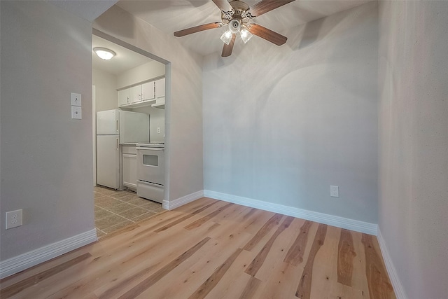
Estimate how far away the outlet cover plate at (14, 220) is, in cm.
128.3
